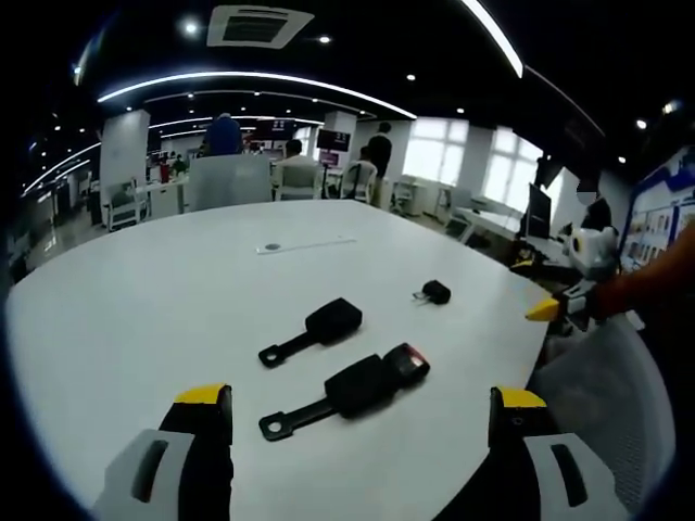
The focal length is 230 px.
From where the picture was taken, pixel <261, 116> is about 4344 millimeters away.
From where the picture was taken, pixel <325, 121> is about 5052 millimeters away.
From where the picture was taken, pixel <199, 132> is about 4082 millimeters away.
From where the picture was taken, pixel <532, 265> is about 299 millimeters away.
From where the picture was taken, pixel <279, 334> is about 307 millimeters away.
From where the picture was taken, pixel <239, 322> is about 309 millimeters away.
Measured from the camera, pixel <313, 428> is 196 millimeters away.
